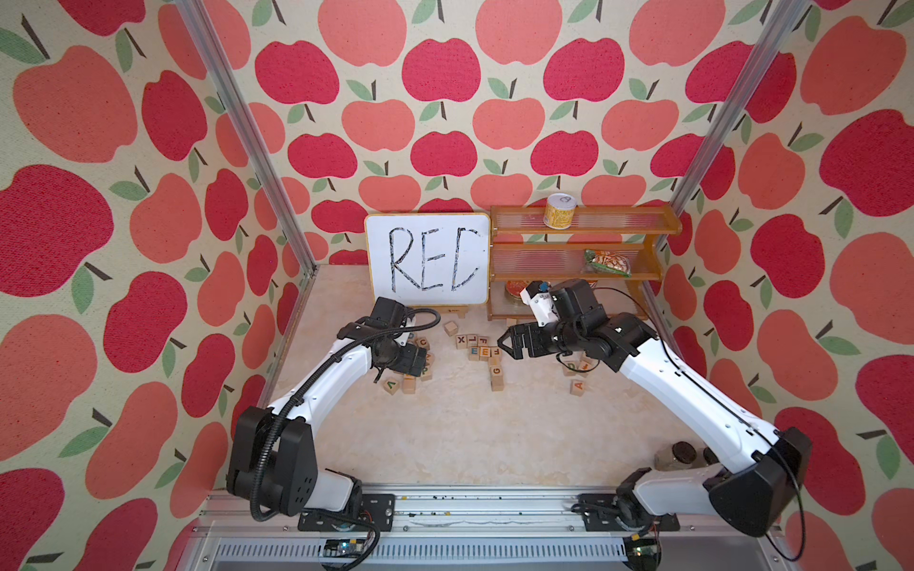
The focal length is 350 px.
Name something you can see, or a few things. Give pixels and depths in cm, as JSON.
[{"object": "green snack bag", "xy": [610, 260], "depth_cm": 95.5}, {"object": "plain wooden block", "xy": [451, 329], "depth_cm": 103.2}]
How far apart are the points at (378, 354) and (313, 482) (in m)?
0.223
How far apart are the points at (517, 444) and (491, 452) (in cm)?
6.5
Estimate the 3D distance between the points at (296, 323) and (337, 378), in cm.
69.8
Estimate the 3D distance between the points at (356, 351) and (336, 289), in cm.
65.3
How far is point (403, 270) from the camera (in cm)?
101.1
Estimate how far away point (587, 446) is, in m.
0.845
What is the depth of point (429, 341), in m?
1.016
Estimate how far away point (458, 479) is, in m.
0.798
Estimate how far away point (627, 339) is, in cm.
51.6
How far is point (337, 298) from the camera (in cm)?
114.7
